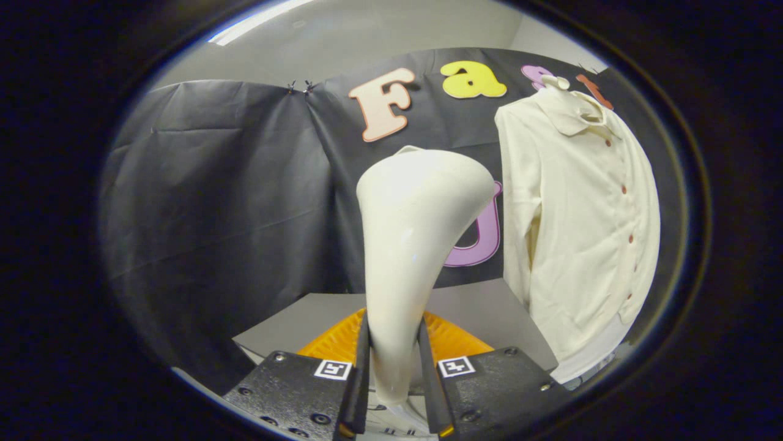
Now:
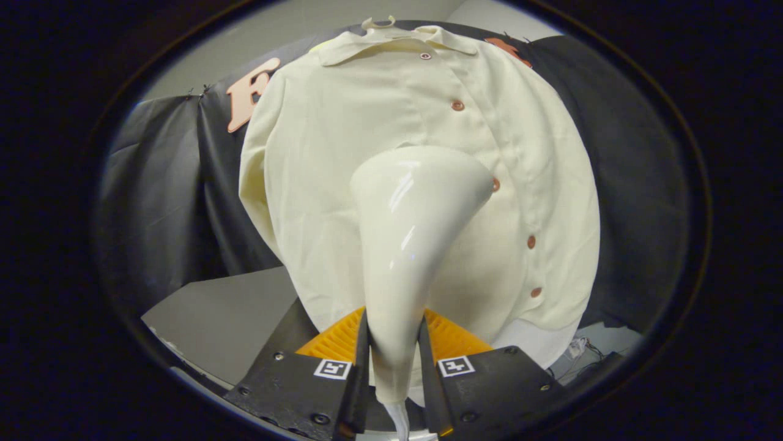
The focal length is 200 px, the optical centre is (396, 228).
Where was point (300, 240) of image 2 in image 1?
[559, 270]
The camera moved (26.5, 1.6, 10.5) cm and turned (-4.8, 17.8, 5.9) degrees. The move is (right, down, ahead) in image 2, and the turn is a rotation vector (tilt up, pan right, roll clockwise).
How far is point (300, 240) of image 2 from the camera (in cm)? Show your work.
Match in image 1: (559, 270)
Lens distortion: too large to triangulate
Depth ≈ 18.3 cm
